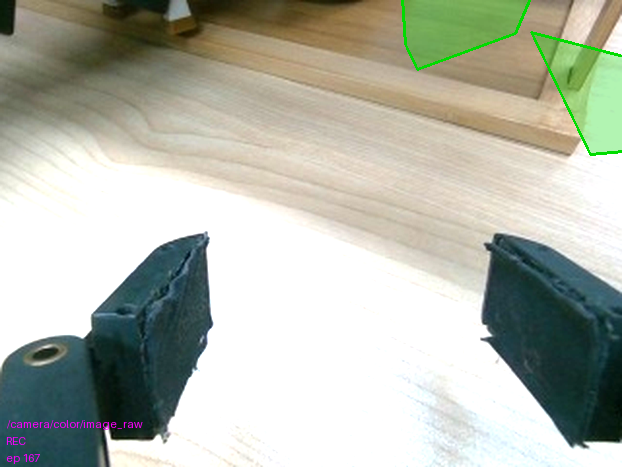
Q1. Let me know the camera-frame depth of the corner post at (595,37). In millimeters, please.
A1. 178 mm

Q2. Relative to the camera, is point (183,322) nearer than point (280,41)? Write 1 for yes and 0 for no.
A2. 1

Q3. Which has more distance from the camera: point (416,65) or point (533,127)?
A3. point (416,65)

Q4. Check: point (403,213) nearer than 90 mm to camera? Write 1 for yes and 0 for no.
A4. 0

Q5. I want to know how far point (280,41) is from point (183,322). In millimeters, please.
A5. 193 mm

